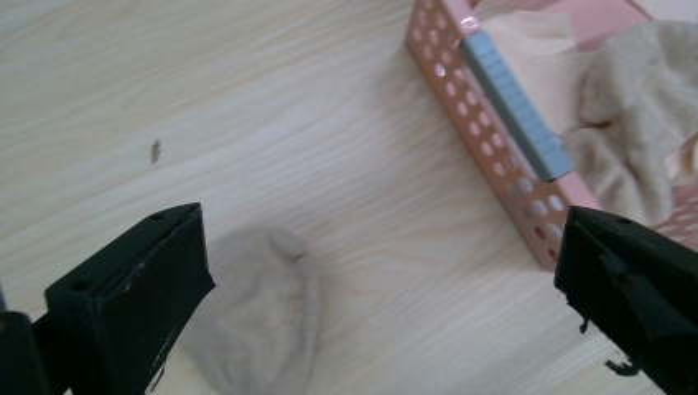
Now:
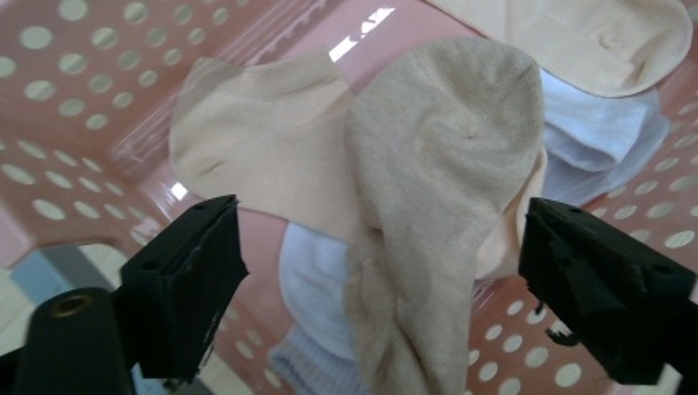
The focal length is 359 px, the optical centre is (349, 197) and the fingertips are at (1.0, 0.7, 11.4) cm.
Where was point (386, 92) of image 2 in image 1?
[629, 39]
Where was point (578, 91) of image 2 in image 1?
out of view
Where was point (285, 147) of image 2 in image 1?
[528, 67]
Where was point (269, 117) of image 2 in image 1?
[520, 46]
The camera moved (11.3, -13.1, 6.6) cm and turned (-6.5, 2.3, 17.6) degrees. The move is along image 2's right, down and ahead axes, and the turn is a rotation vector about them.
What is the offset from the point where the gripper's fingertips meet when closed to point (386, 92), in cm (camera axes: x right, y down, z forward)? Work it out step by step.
Same point in image 1: (629, 39)
Lens distortion: small
Without the rotation = (629, 39) rotated by (6.5, -2.3, -17.6) degrees = (557, -87)
Shift in y = -87 - 92 = -179 px
Pixels from centre = -87 - 197 = -284 px
Depth = (focal length * move down - pixels from centre * move ahead) / shift = (359 * (-13.1) - (-284) * 6.6) / (-179) = (-4702.9 - (-1874.4)) / (-179) = -2828.5 / (-179) = 15.8 cm
Right of the camera = (x - centre x) * depth / focal length = (386 - 349) * 15.8 / 359 = 1.6 cm
Down from the camera = (y - centre y) * depth / focal length = (92 - 197) * 15.8 / 359 = -4.6 cm
Offset = (right, down, depth) - fingertips = (1.6, -4.6, 15.8) - (1.0, 0.7, 11.4) = (0.6, -5.3, 4.4) cm
Is that point where the fingertips would close? no
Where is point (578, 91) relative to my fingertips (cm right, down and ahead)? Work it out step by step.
Same point in image 1: out of view, so can't triangulate
Depth by eye ≈ 19.0 cm
Right of the camera ≈ 12.3 cm
Down from the camera ≈ -5.7 cm
Offset = (right, down, depth) - fingertips = (12.3, -5.7, 19.0) - (1.0, 0.7, 11.4) = (11.3, -6.4, 7.6) cm
Is that point where the fingertips would close? no
